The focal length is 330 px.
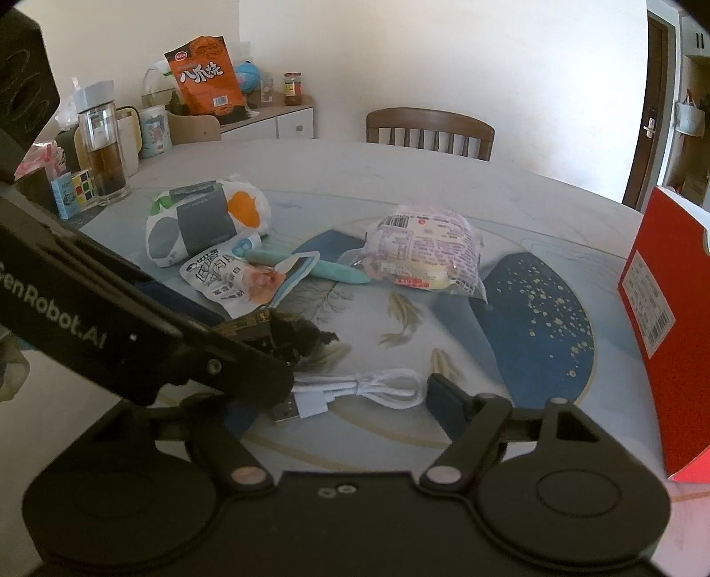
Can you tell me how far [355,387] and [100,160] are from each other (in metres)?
0.515

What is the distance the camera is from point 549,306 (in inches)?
8.62

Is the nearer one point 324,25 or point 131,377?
point 131,377

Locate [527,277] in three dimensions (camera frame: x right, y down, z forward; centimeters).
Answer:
(15.1, -2.1, 24.8)

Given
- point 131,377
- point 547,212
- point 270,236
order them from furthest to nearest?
point 547,212, point 270,236, point 131,377

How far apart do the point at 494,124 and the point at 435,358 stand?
3.810 feet

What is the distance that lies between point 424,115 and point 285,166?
2.511 feet

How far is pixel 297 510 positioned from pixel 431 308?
0.600 ft

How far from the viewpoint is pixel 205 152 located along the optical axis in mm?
608

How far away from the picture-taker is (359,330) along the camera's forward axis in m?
0.200

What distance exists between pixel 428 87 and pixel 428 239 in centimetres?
109.3

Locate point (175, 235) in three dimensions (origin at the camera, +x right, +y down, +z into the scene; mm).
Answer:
(-142, -55, 242)

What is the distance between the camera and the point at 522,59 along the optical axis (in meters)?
0.794

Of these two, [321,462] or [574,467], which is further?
[321,462]

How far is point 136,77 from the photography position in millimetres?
663

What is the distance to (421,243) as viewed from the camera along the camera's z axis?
0.211m

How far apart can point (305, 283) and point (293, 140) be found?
0.523m

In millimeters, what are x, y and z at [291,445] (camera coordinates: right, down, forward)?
(-26, 65, 139)

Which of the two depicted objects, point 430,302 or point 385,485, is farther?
point 430,302

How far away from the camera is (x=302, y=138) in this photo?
1124mm

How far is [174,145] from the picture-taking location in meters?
0.722

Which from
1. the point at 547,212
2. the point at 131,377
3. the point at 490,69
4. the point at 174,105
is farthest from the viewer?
the point at 490,69

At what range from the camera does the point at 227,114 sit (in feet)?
2.385
